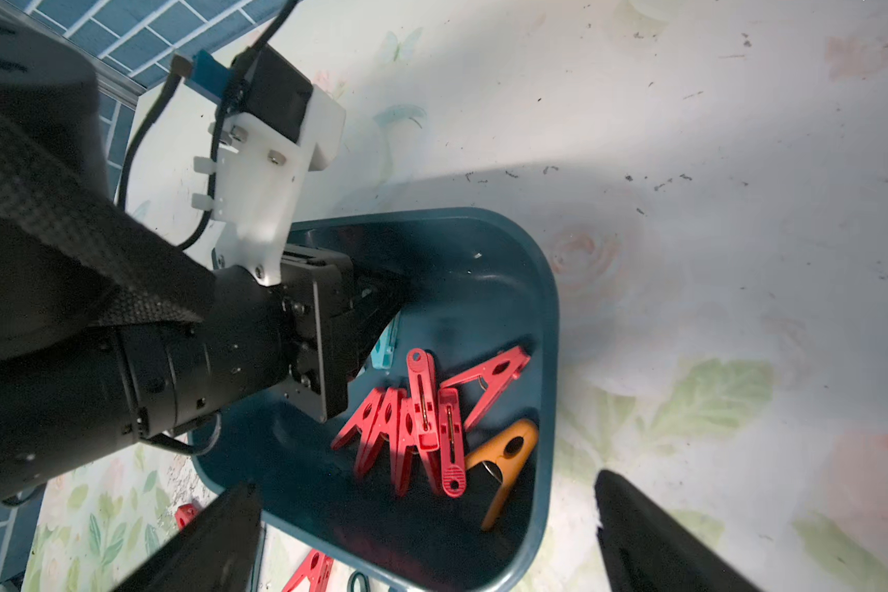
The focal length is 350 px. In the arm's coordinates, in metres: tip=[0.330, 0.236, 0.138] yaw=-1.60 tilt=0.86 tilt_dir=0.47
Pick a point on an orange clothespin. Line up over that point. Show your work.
Orange clothespin: at (507, 450)
Spot straight below the gripper: (520, 444)
Offset right in the image ≈ -0.008 m
Offset up in the image ≈ -0.003 m
Image right, in the arm's axes = (cos(yaw), sin(yaw)) = (cos(-1.60), sin(-1.60)) = (-0.029, -1.000)
Image up, in the arm's axes = (-sin(yaw), cos(yaw)) = (1.000, -0.029)
Move = offset right × image right + offset up × image up = -0.008 × (-0.029, -1.000) + (-0.003) × (1.000, -0.029) = (-0.003, 0.008) m
New position = tip + move = (0.330, 0.236) + (-0.003, 0.008) = (0.327, 0.244) m
Distance to move = √((-0.003)² + 0.008²) = 0.009 m
Lined up to begin with (within 0.02 m)? 0.009 < 0.02, so yes
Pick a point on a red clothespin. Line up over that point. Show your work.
Red clothespin: at (497, 372)
Spot straight below the gripper: (520, 444)
Offset right in the image ≈ -0.012 m
Offset up in the image ≈ 0.037 m
Image right, in the arm's axes = (cos(yaw), sin(yaw)) = (cos(-1.60), sin(-1.60)) = (-0.029, -1.000)
Image up, in the arm's axes = (-sin(yaw), cos(yaw)) = (1.000, -0.029)
Move = offset right × image right + offset up × image up = -0.012 × (-0.029, -1.000) + 0.037 × (1.000, -0.029) = (0.037, 0.011) m
New position = tip + move = (0.330, 0.236) + (0.037, 0.011) = (0.367, 0.247) m
Distance to move = √(0.037² + 0.011²) = 0.039 m
Lined up to begin with (within 0.02 m)? 0.039 ≥ 0.02, so no
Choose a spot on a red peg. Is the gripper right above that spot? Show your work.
Red peg: at (449, 409)
Spot straight below the gripper: (520, 444)
Offset right in the image ≈ -0.043 m
Offset up in the image ≈ 0.017 m
Image right, in the arm's axes = (cos(yaw), sin(yaw)) = (cos(-1.60), sin(-1.60)) = (-0.029, -1.000)
Image up, in the arm's axes = (-sin(yaw), cos(yaw)) = (1.000, -0.029)
Move = offset right × image right + offset up × image up = -0.043 × (-0.029, -1.000) + 0.017 × (1.000, -0.029) = (0.018, 0.043) m
New position = tip + move = (0.330, 0.236) + (0.018, 0.043) = (0.348, 0.279) m
Distance to move = √(0.018² + 0.043²) = 0.047 m
Lined up (within 0.02 m)? 0.047 ≥ 0.02, so no
